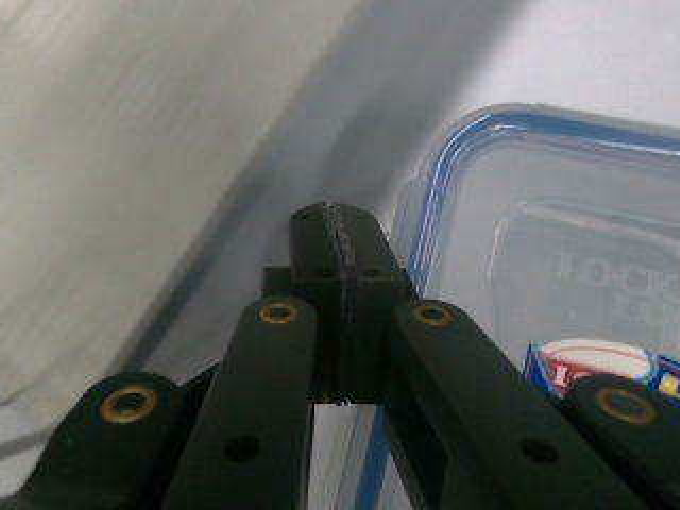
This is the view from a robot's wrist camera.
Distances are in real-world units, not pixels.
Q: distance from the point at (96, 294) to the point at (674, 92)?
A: Approx. 19.0 cm.
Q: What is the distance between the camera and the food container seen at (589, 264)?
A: Approx. 13.8 cm.
